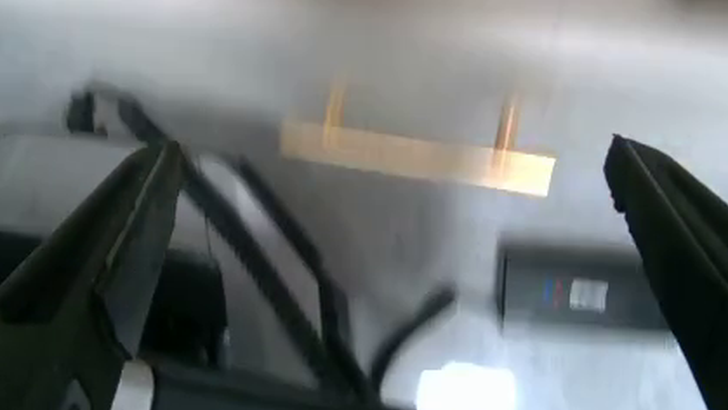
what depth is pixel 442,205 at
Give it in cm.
About 68 cm.
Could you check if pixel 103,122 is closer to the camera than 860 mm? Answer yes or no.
Yes.
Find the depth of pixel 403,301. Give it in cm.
It's roughly 70 cm from the lens.
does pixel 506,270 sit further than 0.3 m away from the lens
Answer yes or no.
Yes.
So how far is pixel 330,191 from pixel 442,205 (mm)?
Estimated: 138 mm.
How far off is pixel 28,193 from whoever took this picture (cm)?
Depth: 57 cm.
